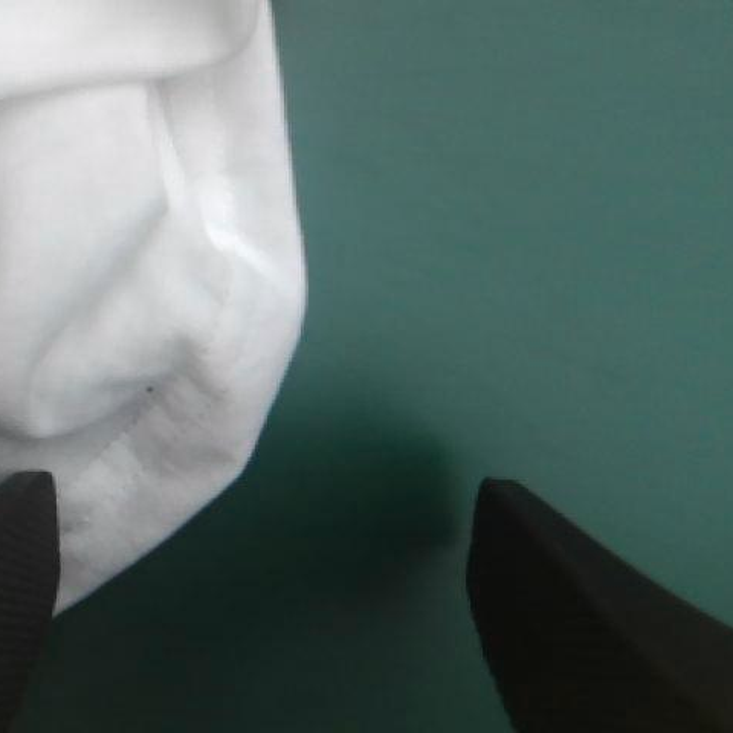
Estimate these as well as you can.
The hand-frame displacement from the fingertips to the stitched hem near (182, 397) is 0.013 metres to the left, 0.021 metres up and 0.005 metres forward.
